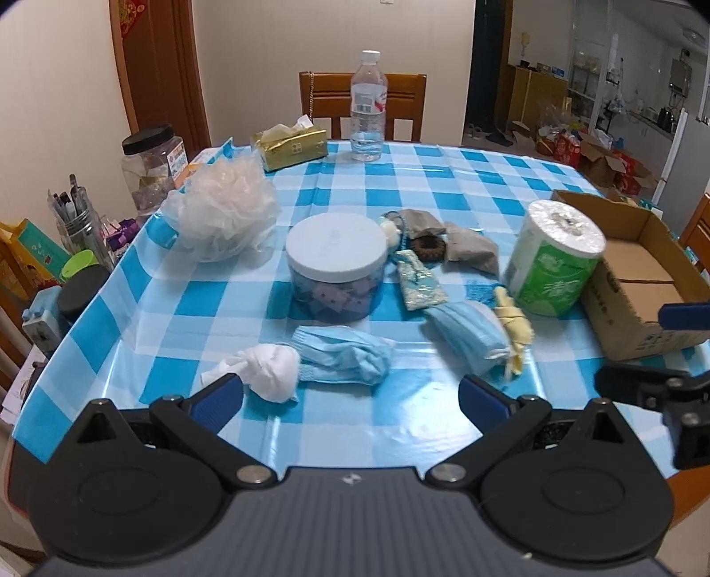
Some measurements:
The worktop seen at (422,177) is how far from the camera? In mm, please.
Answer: 556 mm
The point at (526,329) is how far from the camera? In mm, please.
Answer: 290 mm
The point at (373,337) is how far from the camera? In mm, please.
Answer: 283 mm
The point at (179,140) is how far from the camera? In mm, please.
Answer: 455 mm
